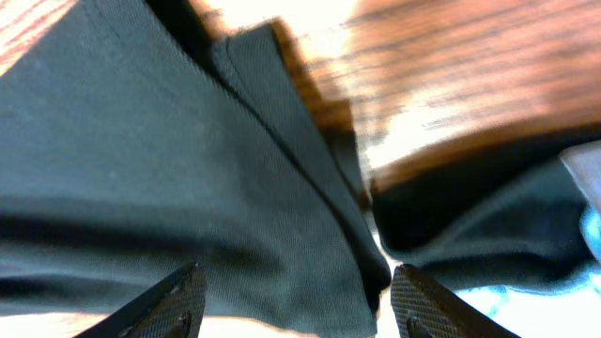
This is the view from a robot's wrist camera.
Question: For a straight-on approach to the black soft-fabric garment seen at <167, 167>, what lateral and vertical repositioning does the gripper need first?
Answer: 5.6 cm left, 1.7 cm up

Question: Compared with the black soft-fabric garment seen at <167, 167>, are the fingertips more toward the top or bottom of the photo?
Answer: bottom

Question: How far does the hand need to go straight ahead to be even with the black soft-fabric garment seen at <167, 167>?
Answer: 4.6 cm

